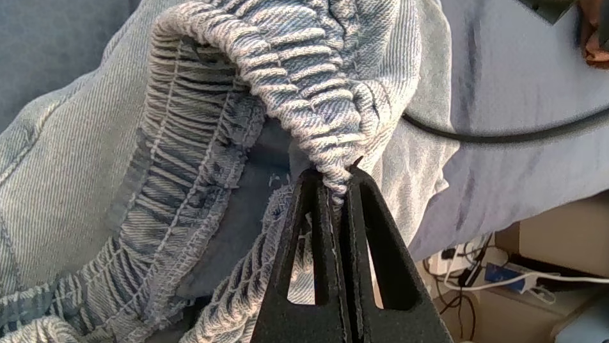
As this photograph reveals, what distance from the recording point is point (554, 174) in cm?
56.4

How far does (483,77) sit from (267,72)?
35.5cm

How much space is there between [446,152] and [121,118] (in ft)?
0.896

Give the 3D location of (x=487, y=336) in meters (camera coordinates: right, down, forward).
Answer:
(0.648, 0.584, 1.459)

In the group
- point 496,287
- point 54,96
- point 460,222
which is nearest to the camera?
point 54,96

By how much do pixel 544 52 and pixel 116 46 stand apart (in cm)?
46.9

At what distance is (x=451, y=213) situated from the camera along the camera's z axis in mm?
450

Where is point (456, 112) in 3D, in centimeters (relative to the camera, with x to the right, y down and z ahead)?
(14.5, -5.6, 40.4)

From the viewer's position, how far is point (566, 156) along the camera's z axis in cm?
57.2

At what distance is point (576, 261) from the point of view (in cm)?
129.2

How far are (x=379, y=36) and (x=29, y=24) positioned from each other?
0.560 ft

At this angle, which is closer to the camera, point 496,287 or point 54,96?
point 54,96

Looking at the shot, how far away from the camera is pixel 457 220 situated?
1.513 feet

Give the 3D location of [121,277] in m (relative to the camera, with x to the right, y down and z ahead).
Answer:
(-0.089, 0.051, 0.198)

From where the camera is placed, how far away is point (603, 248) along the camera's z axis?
3.979 feet

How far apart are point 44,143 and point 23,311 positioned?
82 mm

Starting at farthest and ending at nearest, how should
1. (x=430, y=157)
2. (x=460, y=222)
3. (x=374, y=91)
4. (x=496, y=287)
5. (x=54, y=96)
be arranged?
(x=496, y=287) → (x=460, y=222) → (x=430, y=157) → (x=54, y=96) → (x=374, y=91)

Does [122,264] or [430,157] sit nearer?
[122,264]

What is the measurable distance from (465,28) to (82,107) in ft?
1.097

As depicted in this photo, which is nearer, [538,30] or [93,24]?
[93,24]

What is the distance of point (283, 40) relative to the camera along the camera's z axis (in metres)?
0.129

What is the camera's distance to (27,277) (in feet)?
0.653

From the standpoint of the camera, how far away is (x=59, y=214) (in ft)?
0.654
